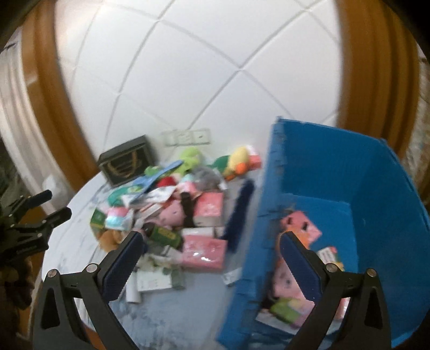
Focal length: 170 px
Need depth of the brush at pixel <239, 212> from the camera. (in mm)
about 562 millimeters
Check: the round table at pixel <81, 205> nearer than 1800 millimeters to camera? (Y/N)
Y
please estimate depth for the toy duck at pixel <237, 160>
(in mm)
about 643 millimeters
